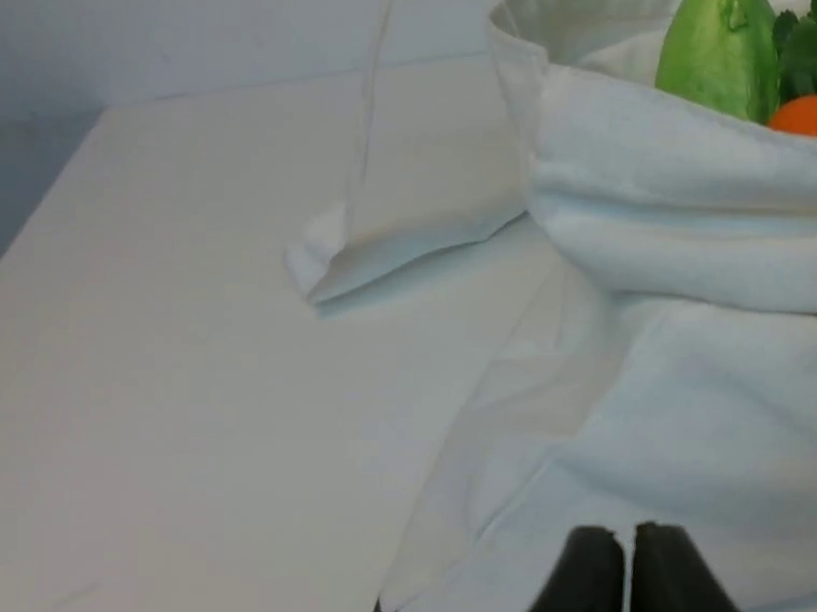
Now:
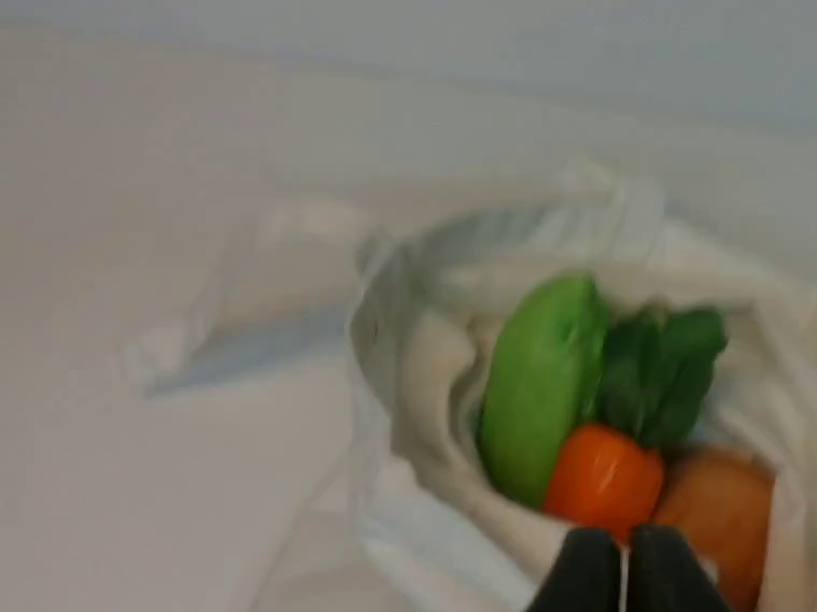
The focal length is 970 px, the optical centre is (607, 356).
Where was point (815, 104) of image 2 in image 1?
out of view
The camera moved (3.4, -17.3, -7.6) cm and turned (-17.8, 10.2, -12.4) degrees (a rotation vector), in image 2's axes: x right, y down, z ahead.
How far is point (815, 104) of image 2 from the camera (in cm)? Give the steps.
Same point in image 1: out of view, so can't triangulate
Depth by eye ≈ 54.0 cm
